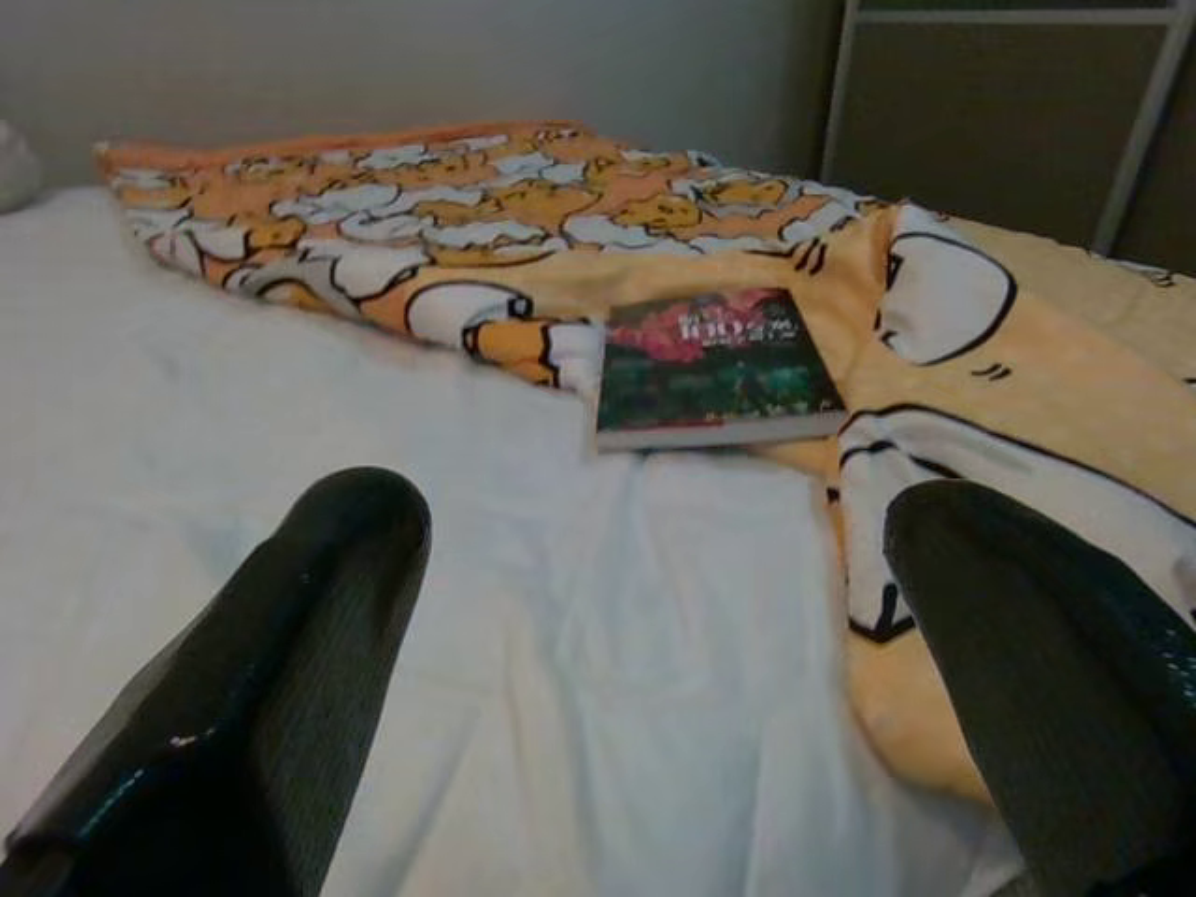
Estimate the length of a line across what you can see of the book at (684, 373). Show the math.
Real size ≈ 13.8 cm
Opposite edges: (601, 382), (820, 359)
Size in pixels = √((820 − 601)² + (382 − 359)²) = 220 px
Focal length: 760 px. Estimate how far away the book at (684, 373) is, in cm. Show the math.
Distance = focal length × real size ÷ size in pixels = 760 × 13.8 ÷ 220 = 47.7 cm
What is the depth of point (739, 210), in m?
0.867
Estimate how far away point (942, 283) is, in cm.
48.9
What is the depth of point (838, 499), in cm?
37.9
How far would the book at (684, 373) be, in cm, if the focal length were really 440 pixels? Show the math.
Distance = focal length × real size ÷ size in pixels = 440 × 13.8 ÷ 220 = 27.6 cm
